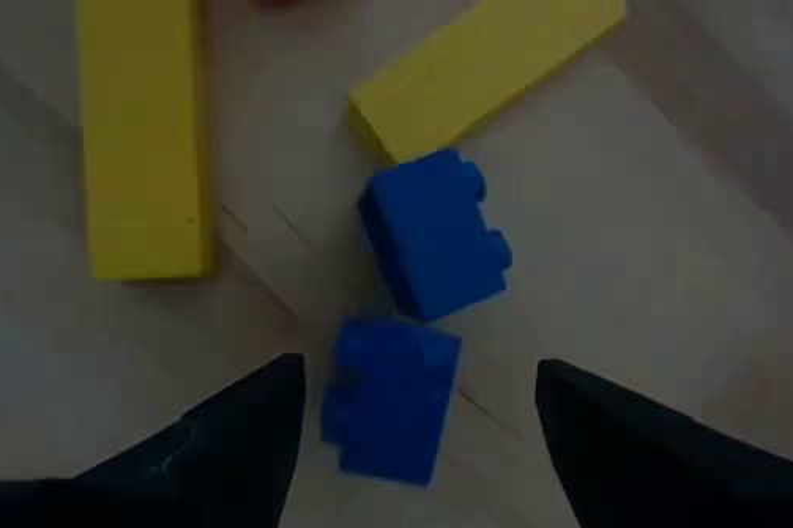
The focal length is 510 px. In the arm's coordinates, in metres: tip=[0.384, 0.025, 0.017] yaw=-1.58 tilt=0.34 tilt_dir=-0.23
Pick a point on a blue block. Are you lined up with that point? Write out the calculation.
Blue block: pixel (445, 259)
Spot straight below the gripper: (429, 372)
Gap right in the picture ≈ 0.003 m
Gap up in the picture ≈ 0.024 m
Picture right, in the arm's axes = (cos(yaw), sin(yaw)) = (cos(-1.58), sin(-1.58)) = (-0.009, -1.000)
Picture up, in the arm's axes = (-sin(yaw), cos(yaw)) = (1.000, -0.009)
Move = gap right · picture right + gap up · picture up = 0.003 · (-0.009, -1.000) + 0.024 · (1.000, -0.009) = (0.024, -0.003) m
New position = tip + move = (0.384, 0.025) + (0.024, -0.003) = (0.408, 0.022) m
Length of the move = √(0.024² + (-0.003)²) = 0.024 m
Lined up (within 0.02 m)? 0.024 ≥ 0.02, so no
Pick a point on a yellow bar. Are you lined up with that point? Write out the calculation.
Yellow bar: pixel (141, 48)
Spot straight below the gripper: (429, 372)
Gap right in the picture ≈ -0.064 m
Gap up in the picture ≈ 0.072 m
Picture right, in the arm's axes = (cos(yaw), sin(yaw)) = (cos(-1.58), sin(-1.58)) = (-0.009, -1.000)
Picture up, in the arm's axes = (-sin(yaw), cos(yaw)) = (1.000, -0.009)
Move = gap right · picture right + gap up · picture up = -0.064 · (-0.009, -1.000) + 0.072 · (1.000, -0.009) = (0.073, 0.063) m
New position = tip + move = (0.384, 0.025) + (0.073, 0.063) = (0.457, 0.088) m
Length of the move = √(0.073² + 0.063²) = 0.096 m
Lined up (within 0.02 m)? 0.096 ≥ 0.02, so no
